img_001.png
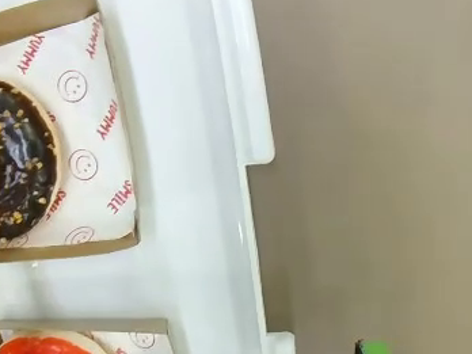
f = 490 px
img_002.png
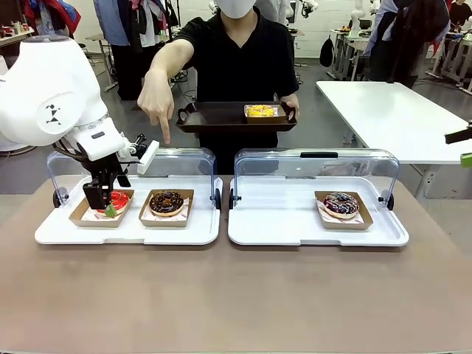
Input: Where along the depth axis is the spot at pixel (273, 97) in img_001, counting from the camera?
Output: 0.257 metres
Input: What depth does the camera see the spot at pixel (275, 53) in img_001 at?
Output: 0.251 metres
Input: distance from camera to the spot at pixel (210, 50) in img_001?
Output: 0.246 metres
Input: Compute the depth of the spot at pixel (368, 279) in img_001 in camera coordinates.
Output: 0.279 metres
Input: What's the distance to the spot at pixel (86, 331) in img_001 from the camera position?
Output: 0.275 metres
